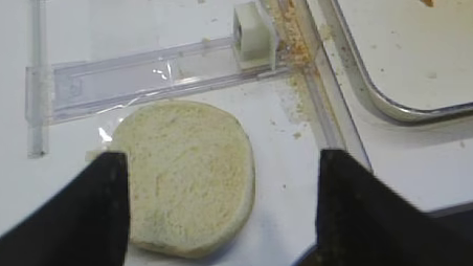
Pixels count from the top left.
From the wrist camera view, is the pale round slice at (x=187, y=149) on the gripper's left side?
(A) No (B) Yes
B
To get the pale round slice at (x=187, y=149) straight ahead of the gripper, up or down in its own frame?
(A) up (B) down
B
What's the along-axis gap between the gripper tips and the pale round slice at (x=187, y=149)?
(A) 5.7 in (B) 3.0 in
A
